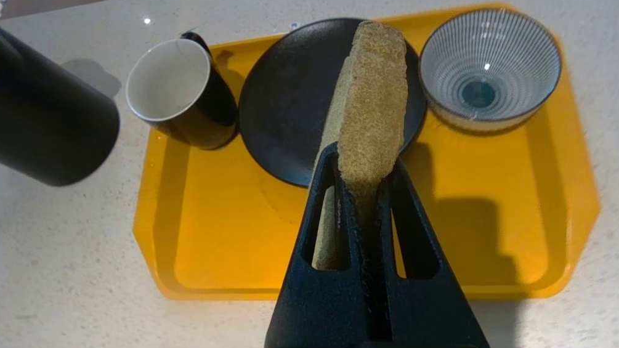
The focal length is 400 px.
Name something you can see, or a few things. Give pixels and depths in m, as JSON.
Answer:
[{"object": "striped bowl", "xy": [489, 68], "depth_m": 0.385}]

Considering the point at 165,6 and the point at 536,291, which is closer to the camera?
the point at 536,291

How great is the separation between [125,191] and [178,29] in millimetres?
234

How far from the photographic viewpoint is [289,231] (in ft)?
1.33

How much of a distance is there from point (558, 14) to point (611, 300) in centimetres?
28.9

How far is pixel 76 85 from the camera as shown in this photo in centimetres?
46.1

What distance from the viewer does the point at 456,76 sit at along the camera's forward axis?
394 millimetres

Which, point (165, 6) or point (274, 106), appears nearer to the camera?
point (274, 106)

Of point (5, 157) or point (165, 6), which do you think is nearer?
point (5, 157)

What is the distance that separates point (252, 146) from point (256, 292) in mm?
151

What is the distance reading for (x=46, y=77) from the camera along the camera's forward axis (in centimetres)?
42.0

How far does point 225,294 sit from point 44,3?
2321 mm

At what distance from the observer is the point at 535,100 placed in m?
0.34

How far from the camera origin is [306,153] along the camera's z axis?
413 mm

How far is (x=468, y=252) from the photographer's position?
355mm

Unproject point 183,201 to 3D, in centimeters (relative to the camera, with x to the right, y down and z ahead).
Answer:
(-14.1, 3.0, 44.9)

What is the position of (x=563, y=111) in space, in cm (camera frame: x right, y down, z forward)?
(22.8, -5.6, 34.7)

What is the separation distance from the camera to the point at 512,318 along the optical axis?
32.7 centimetres
